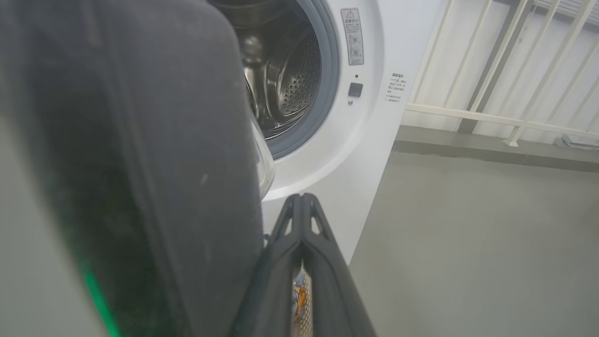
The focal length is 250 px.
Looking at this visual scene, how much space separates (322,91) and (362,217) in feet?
0.94

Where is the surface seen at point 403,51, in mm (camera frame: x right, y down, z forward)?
(158, -177, 372)

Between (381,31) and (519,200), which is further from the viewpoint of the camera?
(519,200)

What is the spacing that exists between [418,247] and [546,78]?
1114 millimetres

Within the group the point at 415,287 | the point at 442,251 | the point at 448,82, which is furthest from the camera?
the point at 448,82

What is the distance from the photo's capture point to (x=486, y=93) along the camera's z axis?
1.26m

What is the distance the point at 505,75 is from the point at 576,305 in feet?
3.47

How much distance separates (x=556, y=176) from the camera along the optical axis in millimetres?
1284

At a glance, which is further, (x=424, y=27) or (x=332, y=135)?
(x=332, y=135)

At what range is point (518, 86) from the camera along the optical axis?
118.9 centimetres

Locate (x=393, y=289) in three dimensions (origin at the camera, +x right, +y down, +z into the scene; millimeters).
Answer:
(222, 286, 604)

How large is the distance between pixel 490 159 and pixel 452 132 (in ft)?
0.81

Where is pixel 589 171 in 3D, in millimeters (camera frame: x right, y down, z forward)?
(1642, 22, 1321)

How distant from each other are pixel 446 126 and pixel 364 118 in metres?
1.27

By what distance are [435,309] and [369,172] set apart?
0.37 metres

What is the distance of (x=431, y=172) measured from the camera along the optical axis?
1.13 metres

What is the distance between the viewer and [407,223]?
2.671ft

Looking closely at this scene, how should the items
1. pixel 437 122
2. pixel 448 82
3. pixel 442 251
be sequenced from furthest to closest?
pixel 437 122, pixel 448 82, pixel 442 251

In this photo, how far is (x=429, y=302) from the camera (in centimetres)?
58.8

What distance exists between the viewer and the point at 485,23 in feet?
3.55

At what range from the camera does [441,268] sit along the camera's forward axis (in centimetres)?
67.7

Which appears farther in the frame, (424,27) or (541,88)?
(541,88)

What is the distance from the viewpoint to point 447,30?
109.6 centimetres
